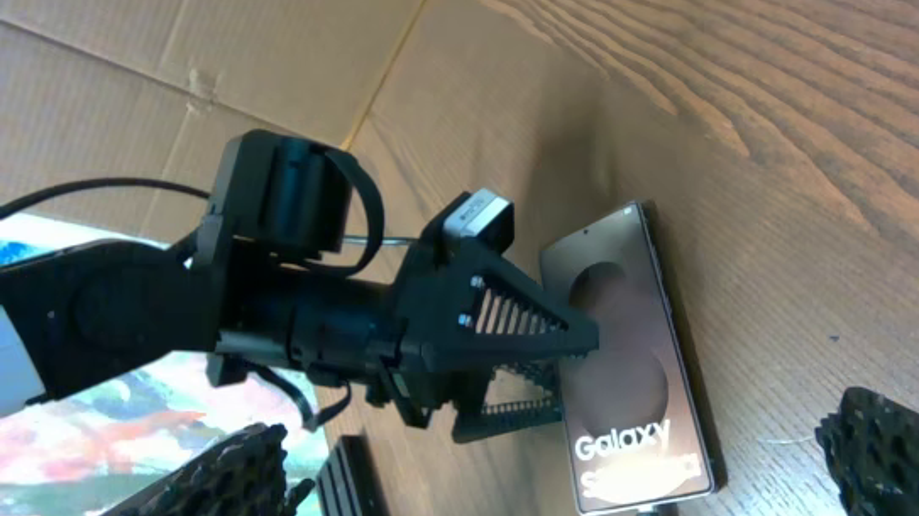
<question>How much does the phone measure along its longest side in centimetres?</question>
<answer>15.9cm</answer>
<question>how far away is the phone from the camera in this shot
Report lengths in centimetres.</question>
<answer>27.8cm</answer>
